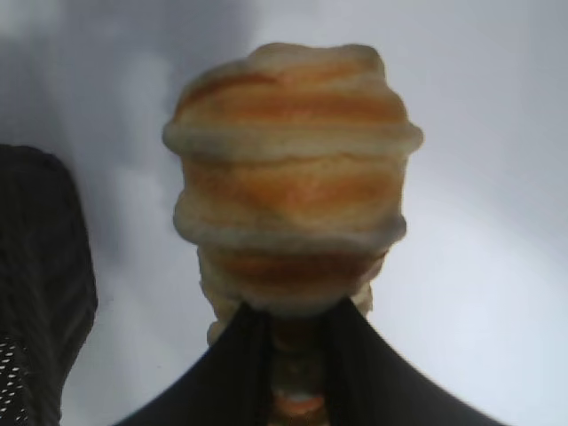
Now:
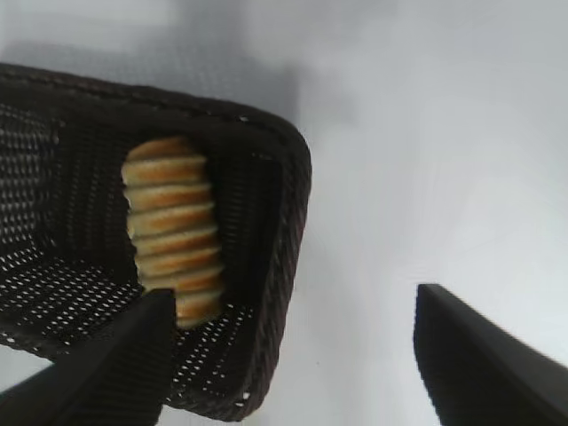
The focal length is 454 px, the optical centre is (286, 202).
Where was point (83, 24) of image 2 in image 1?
out of view
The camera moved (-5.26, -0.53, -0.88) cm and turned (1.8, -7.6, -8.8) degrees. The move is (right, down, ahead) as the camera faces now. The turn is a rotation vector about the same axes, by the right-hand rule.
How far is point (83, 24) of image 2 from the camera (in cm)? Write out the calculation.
Match in image 1: out of view, so can't triangulate
Depth by eye ≈ 31.5 cm
